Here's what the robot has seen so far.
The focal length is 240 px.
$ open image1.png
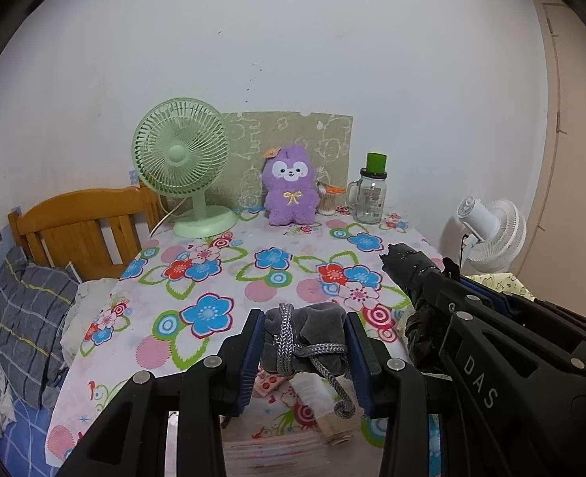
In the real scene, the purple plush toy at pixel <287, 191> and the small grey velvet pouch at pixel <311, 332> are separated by 513mm, point to point.
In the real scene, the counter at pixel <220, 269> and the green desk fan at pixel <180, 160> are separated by 228mm, point to point.
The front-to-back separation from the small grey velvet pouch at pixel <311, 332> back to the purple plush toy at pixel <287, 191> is 487mm.
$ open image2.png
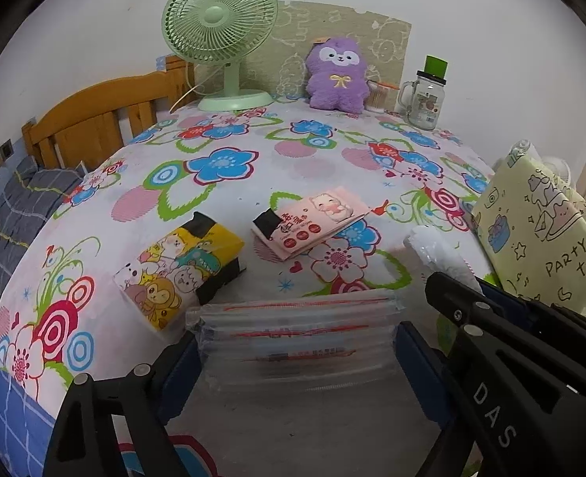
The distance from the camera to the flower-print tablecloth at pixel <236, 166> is 253mm.
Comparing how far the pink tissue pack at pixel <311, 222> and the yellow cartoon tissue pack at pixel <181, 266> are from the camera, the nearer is the yellow cartoon tissue pack.
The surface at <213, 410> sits 90mm from the camera.
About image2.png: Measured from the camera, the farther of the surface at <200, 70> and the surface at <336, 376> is the surface at <200, 70>.
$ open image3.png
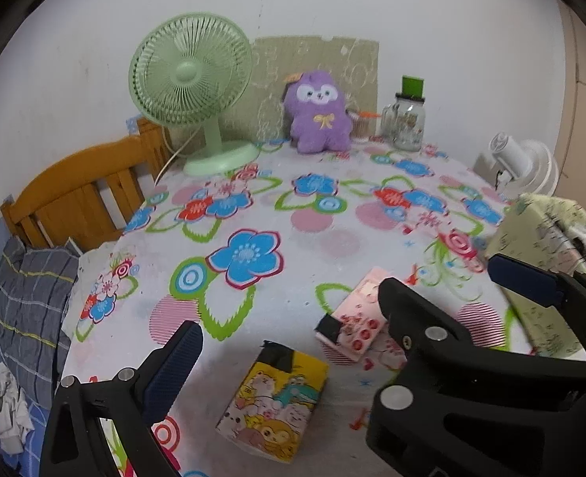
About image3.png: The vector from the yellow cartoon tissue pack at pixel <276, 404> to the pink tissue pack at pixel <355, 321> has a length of 90mm.
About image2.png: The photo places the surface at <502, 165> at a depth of 152mm.
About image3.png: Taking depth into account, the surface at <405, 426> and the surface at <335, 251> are 227mm apart.
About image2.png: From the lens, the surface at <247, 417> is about 90mm away.
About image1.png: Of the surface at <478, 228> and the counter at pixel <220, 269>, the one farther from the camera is the surface at <478, 228>.
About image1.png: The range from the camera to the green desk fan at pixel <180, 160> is 423mm.
